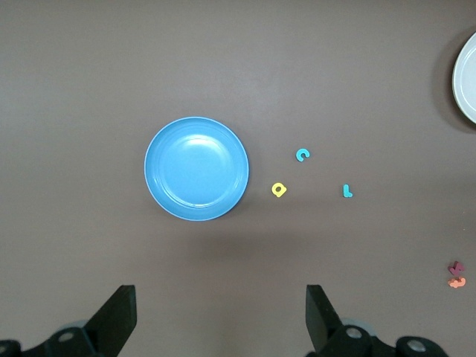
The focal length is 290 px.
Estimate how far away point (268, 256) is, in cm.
58.9
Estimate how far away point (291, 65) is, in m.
0.532
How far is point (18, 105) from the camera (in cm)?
55.8
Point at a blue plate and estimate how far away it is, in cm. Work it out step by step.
Pixel: (195, 165)
Edges: (144, 168), (248, 168)
Size in pixels = 248 - 144 = 104 px
True size: about 19.9 cm
Depth = focal length * true size / size in pixels = 290 * 19.9 / 104 = 55.5 cm
